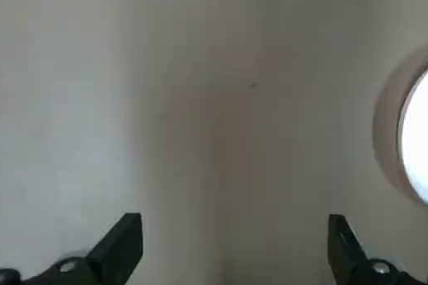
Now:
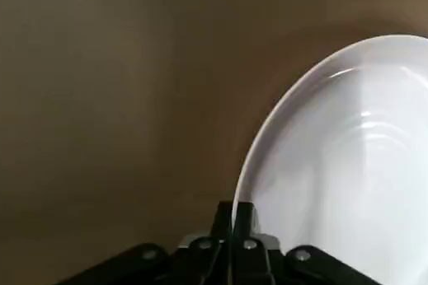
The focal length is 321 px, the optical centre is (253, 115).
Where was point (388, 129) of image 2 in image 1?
out of view
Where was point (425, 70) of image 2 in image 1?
out of view
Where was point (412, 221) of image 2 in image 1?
out of view
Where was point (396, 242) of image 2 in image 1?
out of view
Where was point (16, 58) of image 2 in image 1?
[355, 65]
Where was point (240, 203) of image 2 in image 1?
on the gripper
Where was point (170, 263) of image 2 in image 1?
on the gripper
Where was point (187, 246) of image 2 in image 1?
on the gripper
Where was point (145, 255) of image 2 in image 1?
on the gripper
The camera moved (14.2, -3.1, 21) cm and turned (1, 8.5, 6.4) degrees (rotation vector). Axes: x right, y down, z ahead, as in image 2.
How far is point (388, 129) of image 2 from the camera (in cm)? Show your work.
In image 1: out of view, so can't triangulate
Estimated depth ≈ 18.9 cm
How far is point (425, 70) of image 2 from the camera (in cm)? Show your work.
In image 1: out of view, so can't triangulate
Estimated depth ≈ 18.3 cm
